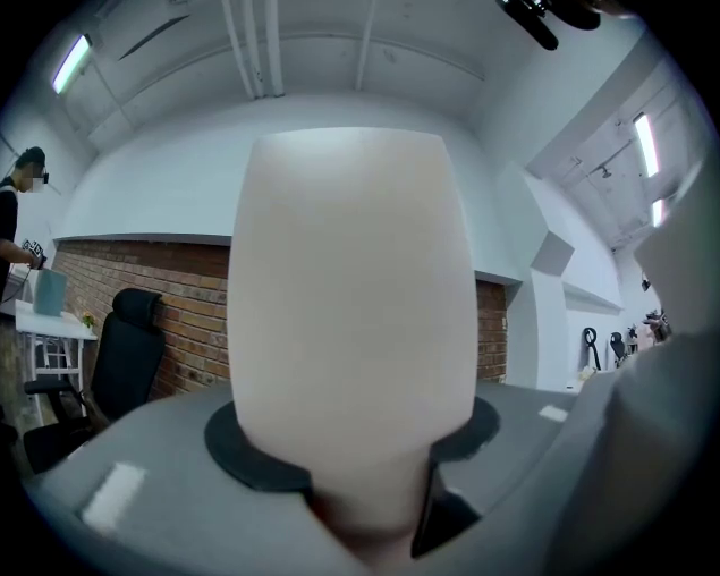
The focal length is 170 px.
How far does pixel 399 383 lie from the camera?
0.153ft

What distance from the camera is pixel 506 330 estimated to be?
0.772m

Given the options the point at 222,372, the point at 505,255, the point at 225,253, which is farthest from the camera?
the point at 505,255

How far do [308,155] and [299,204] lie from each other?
2.0 cm

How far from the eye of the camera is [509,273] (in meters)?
0.710

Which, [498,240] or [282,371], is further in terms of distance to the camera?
[498,240]

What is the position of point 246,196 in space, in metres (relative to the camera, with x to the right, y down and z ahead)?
(-0.039, -0.031, 0.048)

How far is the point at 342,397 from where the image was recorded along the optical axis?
0.046 meters

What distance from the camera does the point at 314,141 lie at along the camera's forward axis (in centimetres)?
5.0

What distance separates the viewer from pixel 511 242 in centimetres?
77.4

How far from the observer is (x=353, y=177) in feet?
0.163

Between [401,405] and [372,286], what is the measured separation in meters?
0.038

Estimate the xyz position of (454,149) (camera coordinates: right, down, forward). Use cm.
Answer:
(67.3, -99.3, 92.5)

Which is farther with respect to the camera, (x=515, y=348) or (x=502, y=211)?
(x=502, y=211)

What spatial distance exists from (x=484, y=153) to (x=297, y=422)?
1875 millimetres

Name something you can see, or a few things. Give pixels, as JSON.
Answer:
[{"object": "folder", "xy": [49, 295]}]

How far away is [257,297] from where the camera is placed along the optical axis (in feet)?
0.154

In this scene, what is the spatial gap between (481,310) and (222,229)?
123.0 centimetres
